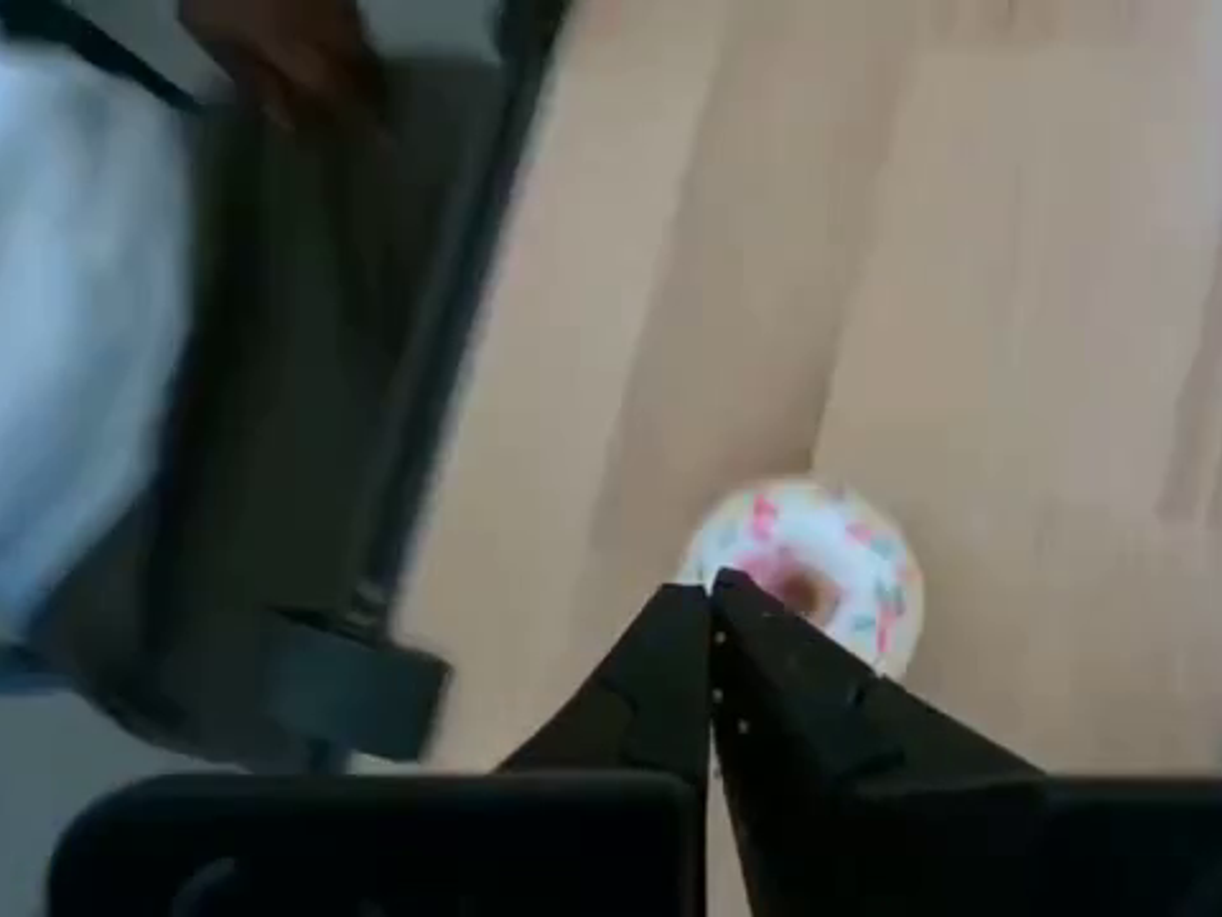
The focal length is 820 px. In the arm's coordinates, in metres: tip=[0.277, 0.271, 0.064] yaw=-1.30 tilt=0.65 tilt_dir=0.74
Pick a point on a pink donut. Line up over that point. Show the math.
Pink donut: at (828, 566)
Going straight down, the gripper lands at: (774, 617)
Offset right in the picture ≈ 0.012 m
Offset up in the picture ≈ 0.008 m
Picture right, in the arm's axes = (cos(yaw), sin(yaw)) = (cos(-1.30), sin(-1.30)) = (0.267, -0.964)
Picture up, in the arm's axes = (-sin(yaw), cos(yaw)) = (0.964, 0.267)
Move = offset right × picture right + offset up × picture up = 0.012 × (0.267, -0.964) + 0.008 × (0.964, 0.267) = (0.011, -0.009) m
New position = tip + move = (0.277, 0.271) + (0.011, -0.009) = (0.288, 0.262) m
Length of the move = √(0.011² + (-0.009)²) = 0.014 m
Lined up before the move (within 0.02 m)? 0.014 < 0.02, so yes
